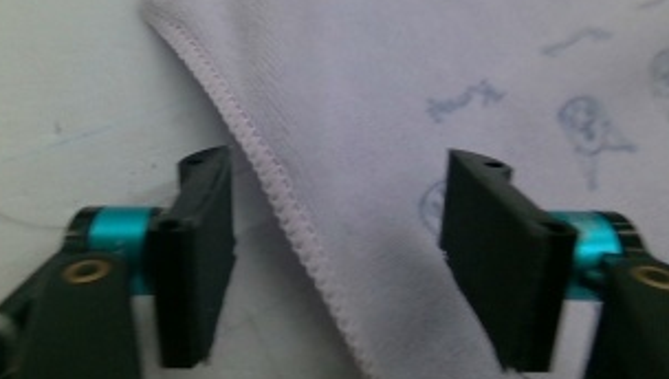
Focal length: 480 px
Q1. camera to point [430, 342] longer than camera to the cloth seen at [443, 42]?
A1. No.

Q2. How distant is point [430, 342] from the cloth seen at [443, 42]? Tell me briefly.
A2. Roughly 9.8cm.

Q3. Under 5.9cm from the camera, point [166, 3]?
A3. No.

